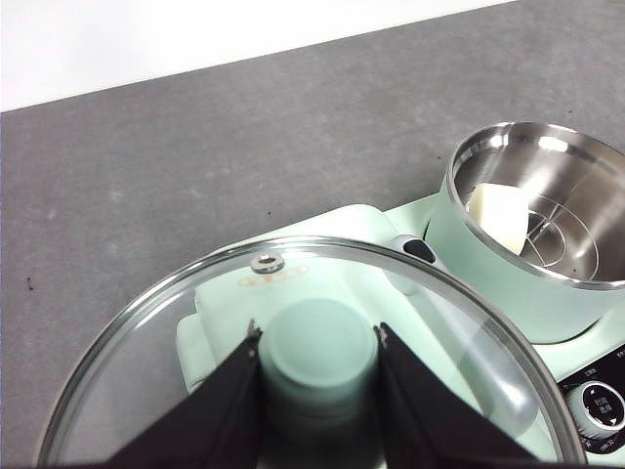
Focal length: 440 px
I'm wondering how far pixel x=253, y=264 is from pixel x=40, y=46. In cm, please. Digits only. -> 50.2
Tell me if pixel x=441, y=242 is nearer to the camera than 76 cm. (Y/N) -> Y
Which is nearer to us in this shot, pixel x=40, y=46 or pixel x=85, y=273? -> pixel x=85, y=273
